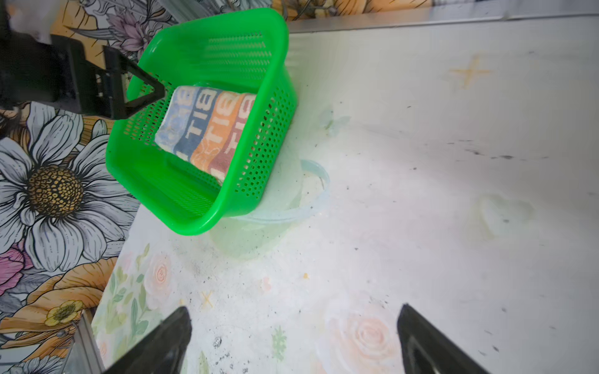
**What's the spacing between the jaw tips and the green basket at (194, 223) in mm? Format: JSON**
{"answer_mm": 175}

